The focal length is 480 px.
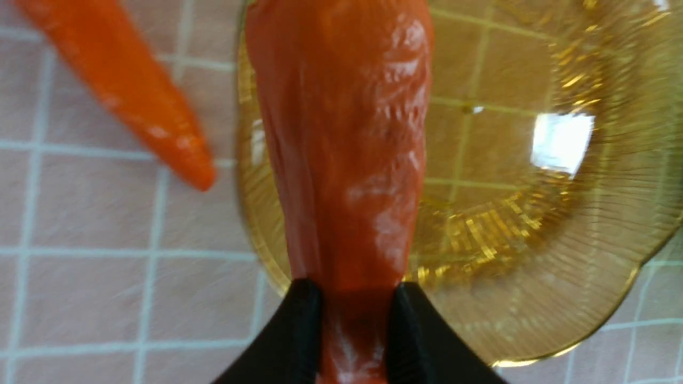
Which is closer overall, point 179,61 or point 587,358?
point 179,61

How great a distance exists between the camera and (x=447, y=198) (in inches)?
9.74

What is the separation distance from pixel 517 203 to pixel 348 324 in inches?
7.43

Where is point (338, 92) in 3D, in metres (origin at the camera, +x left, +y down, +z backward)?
(0.001, -0.019, -0.088)

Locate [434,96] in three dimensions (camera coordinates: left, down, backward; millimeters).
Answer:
(-44, -50, -234)

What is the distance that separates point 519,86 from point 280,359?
0.217m

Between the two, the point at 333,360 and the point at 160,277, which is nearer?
the point at 333,360

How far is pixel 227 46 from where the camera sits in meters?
0.204

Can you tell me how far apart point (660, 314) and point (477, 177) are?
0.197 meters

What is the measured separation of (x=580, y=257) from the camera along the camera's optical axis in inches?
10.53

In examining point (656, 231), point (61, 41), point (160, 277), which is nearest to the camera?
point (61, 41)

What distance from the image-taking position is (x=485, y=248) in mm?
259

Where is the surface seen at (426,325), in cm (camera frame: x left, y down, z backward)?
(-1.6, 2.4, -9.3)

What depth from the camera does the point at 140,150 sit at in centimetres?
19.9

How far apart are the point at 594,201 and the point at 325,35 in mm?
240

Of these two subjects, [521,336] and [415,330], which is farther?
[521,336]

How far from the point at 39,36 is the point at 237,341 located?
149 mm

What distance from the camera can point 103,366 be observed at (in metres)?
0.206

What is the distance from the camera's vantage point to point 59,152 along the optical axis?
0.625 ft

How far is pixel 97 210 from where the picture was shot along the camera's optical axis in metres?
0.197

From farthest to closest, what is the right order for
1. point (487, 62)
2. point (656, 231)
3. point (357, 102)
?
point (656, 231) → point (487, 62) → point (357, 102)

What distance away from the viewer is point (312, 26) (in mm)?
87
